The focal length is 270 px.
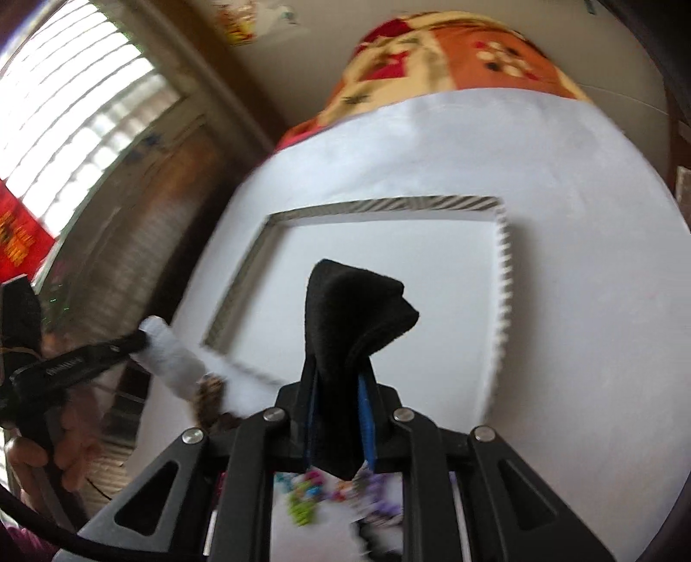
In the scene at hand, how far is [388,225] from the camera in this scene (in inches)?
12.38

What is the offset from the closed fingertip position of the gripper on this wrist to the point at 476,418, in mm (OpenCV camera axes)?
(109, 58, 37)

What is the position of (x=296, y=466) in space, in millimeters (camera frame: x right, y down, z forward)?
(-11, 48, 63)

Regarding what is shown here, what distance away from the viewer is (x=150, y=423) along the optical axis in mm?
349

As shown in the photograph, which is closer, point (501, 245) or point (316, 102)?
point (501, 245)

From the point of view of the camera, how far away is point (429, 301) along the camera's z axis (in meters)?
0.242

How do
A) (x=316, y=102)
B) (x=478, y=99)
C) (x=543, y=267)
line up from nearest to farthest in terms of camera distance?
(x=543, y=267), (x=478, y=99), (x=316, y=102)

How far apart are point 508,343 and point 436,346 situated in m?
0.066

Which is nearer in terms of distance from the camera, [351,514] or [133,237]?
[351,514]

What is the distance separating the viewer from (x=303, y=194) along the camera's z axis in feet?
1.413

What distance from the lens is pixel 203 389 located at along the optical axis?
0.965ft

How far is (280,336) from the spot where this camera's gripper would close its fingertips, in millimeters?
188

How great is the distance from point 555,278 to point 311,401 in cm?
24.8

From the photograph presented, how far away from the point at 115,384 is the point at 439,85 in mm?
848

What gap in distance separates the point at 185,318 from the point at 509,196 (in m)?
0.541

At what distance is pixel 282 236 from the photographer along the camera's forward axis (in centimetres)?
40.3

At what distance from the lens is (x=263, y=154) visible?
2.471 ft

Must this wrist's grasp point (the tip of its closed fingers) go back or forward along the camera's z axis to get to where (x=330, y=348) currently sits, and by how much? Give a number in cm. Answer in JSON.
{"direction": "back", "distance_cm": 2.3}

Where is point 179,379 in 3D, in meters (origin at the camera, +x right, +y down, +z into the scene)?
(-0.136, 0.073, 0.196)

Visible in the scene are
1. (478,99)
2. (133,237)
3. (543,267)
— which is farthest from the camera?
(133,237)

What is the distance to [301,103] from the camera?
676 millimetres

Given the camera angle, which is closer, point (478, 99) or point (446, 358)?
point (446, 358)

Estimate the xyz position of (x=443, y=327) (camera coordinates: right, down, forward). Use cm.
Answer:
(9.9, 2.9, 22.4)

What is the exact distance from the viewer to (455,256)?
25.1 centimetres

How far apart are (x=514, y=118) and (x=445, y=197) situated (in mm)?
205

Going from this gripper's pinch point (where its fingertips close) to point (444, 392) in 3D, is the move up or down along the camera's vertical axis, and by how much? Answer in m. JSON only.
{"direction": "down", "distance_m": 0.044}
